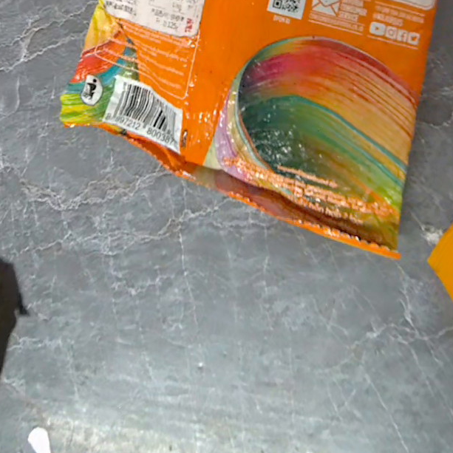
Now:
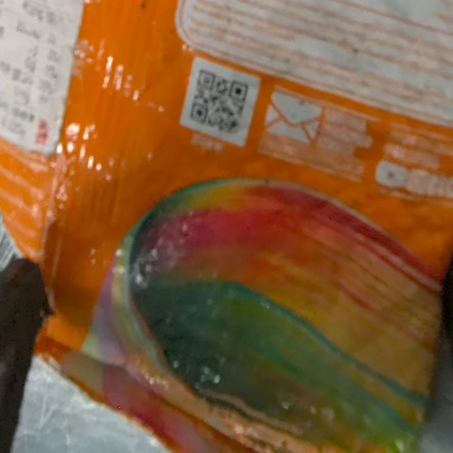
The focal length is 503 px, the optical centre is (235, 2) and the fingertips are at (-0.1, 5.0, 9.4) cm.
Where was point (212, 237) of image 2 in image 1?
[283, 69]
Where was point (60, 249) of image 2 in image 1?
[196, 92]
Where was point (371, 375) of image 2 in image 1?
[374, 144]
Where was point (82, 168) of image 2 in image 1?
[211, 42]
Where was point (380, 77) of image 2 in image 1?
out of view
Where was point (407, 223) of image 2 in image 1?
[388, 55]
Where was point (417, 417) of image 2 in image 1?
[400, 174]
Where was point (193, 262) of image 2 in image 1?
[273, 85]
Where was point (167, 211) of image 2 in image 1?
[259, 59]
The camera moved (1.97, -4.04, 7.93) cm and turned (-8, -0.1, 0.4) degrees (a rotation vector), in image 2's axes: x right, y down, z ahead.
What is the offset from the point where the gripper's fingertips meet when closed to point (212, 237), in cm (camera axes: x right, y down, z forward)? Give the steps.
Same point in image 1: (283, 69)
Lens distortion: small
With the camera's turn undone = (283, 69) rotated by (8, 0.1, -0.4) degrees = (284, -2)
Parallax in y = -2 − 237 = -239 px
Pixels from centre = -2 − 2 = -4 px
Depth = (focal length × move down − pixels from centre × move ahead) ÷ parallax = (503 × (-4.04) − (-4) × 7.93) ÷ (-239) = (-2032.12 − (-31.72)) ÷ (-239) = -2000.4 ÷ (-239) = 8.4 cm
Right of the camera ≈ -0.4 cm
Down from the camera ≈ 3.7 cm
Offset = (right, down, depth) − fingertips = (-0.4, 3.7, 8.4) − (-0.1, 5.0, 9.4) = (-0.3, -1.3, -1.0) cm
Between the fingers? maybe
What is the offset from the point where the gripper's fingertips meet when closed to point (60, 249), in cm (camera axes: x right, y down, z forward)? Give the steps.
Same point in image 1: (196, 92)
Lens distortion: small
With the camera's turn undone = (196, 92) rotated by (8, 0.1, -0.4) degrees = (198, 21)
Parallax in y = 21 − 249 = -228 px
Pixels from centre = 21 − 2 = 19 px
Depth = (focal length × move down − pixels from centre × move ahead) ÷ parallax = (503 × (-4.04) − 19 × 7.93) ÷ (-228) = (-2032.12 − 150.67) ÷ (-228) = -2182.79 ÷ (-228) = 9.6 cm
Right of the camera ≈ -3.4 cm
Down from the camera ≈ 4.4 cm
Offset = (right, down, depth) − fingertips = (-3.4, 4.4, 9.6) − (-0.1, 5.0, 9.4) = (-3.3, -0.6, 0.2) cm
Between the fingers? maybe
